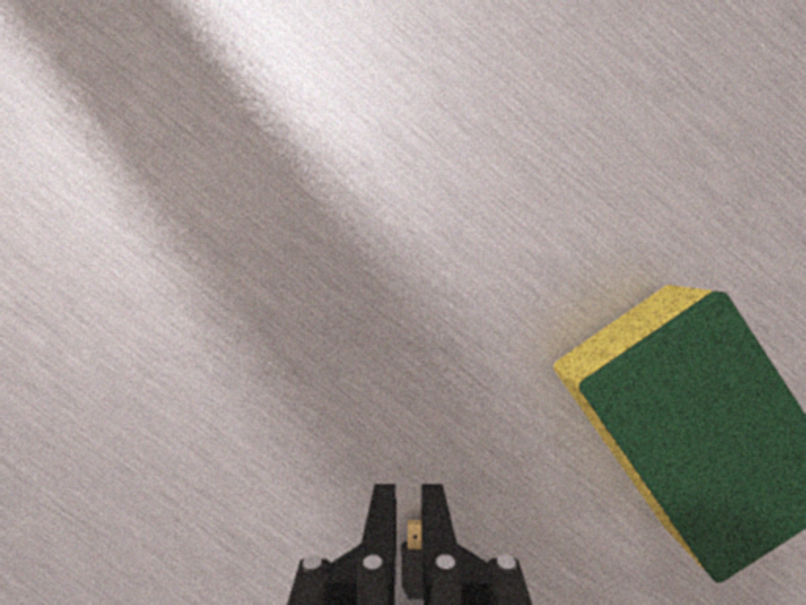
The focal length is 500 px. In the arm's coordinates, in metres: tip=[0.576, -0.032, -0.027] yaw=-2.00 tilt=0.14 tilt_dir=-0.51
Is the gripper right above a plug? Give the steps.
Plug: at (413, 563)
Where the gripper would land: (406, 435)
Offset right in the picture ≈ 0.003 m
Offset up in the picture ≈ -0.056 m
Picture right, in the arm's axes = (cos(yaw), sin(yaw)) = (cos(-2.00), sin(-2.00)) = (-0.416, -0.909)
Picture up, in the arm's axes = (-sin(yaw), cos(yaw)) = (0.909, -0.416)
Move = offset right * picture right + offset up * picture up = 0.003 * (-0.416, -0.909) + (-0.056) * (0.909, -0.416) = (-0.052, 0.021) m
New position = tip + move = (0.576, -0.032) + (-0.052, 0.021) = (0.524, -0.011) m
Distance to move = sqrt((-0.052)^2 + 0.021^2) = 0.056 m
Lined up (within 0.02 m)? 0.056 >= 0.02, so no
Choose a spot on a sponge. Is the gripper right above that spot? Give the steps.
Sponge: at (698, 424)
Where the gripper would land: (406, 435)
Offset right in the picture ≈ 0.111 m
Offset up in the picture ≈ 0.018 m
Picture right, in the arm's axes = (cos(yaw), sin(yaw)) = (cos(-2.00), sin(-2.00)) = (-0.416, -0.909)
Picture up, in the arm's axes = (-sin(yaw), cos(yaw)) = (0.909, -0.416)
Move = offset right * picture right + offset up * picture up = 0.111 * (-0.416, -0.909) + 0.018 * (0.909, -0.416) = (-0.030, -0.108) m
New position = tip + move = (0.576, -0.032) + (-0.030, -0.108) = (0.546, -0.140) m
Distance to move = sqrt((-0.030)^2 + (-0.108)^2) = 0.112 m
Lined up (within 0.02 m)? 0.112 >= 0.02, so no
